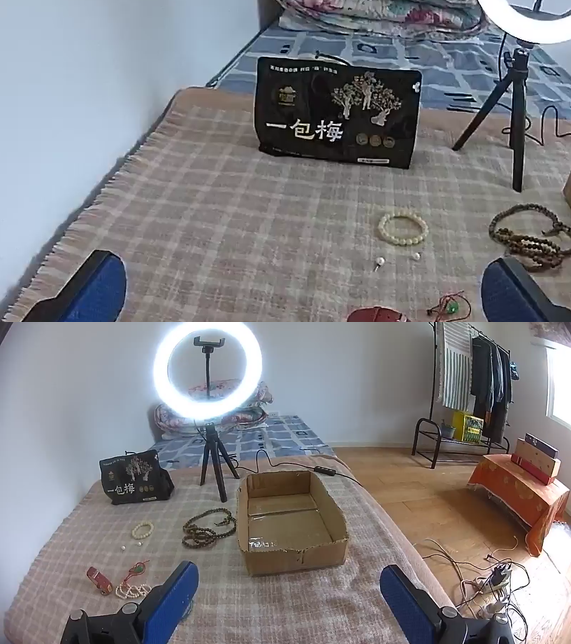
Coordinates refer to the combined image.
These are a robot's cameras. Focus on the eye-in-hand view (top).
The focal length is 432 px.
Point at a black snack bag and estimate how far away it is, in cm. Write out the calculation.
Location: (337, 120)
Endpoints: (253, 102), (418, 119)
Apparent span = sqrt((418 - 253)**2 + (119 - 102)**2) = 166 px
Real span ~ 23.8 cm
Distance = focal length * real span / apparent span = 432 * 23.8 / 166 = 61.9 cm
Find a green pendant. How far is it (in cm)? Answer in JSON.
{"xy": [450, 309], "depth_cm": 38.3}
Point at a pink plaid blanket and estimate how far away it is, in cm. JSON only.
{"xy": [228, 239], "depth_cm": 47.4}
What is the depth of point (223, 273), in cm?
42.8
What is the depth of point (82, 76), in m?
0.505
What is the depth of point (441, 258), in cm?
45.3
